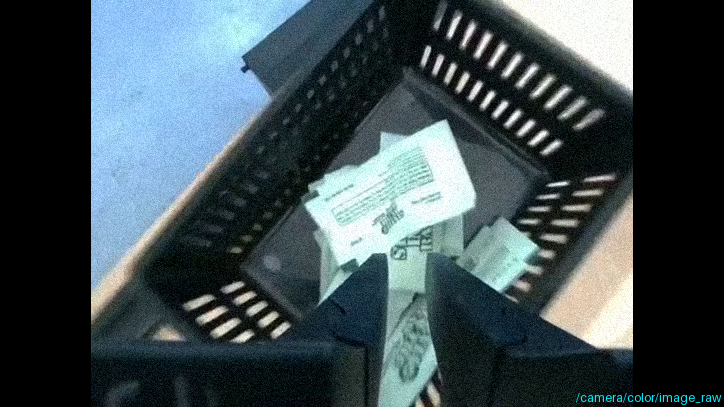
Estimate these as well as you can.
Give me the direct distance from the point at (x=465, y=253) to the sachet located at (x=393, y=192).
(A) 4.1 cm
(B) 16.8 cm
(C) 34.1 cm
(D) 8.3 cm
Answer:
A
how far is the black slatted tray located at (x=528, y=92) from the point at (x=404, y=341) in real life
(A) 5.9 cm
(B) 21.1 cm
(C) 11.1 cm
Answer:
C
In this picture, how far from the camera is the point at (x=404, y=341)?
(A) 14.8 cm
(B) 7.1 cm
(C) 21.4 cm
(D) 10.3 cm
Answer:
A
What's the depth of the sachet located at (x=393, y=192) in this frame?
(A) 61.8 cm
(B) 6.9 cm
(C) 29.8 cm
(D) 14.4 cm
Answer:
D
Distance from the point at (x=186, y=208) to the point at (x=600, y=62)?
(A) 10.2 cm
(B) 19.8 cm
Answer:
B
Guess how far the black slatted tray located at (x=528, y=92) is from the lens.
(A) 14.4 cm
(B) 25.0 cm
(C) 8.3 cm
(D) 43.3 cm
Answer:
A
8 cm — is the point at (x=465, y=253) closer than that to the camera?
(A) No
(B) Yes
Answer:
A
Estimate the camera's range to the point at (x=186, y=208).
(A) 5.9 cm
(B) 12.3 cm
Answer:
B
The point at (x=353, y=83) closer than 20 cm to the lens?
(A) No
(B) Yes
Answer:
B
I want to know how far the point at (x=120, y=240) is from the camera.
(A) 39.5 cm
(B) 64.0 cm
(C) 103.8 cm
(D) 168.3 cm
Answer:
C
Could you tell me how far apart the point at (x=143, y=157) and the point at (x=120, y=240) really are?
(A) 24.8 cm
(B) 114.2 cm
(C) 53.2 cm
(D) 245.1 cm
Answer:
A
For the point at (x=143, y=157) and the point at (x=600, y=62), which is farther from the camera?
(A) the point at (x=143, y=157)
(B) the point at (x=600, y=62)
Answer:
A
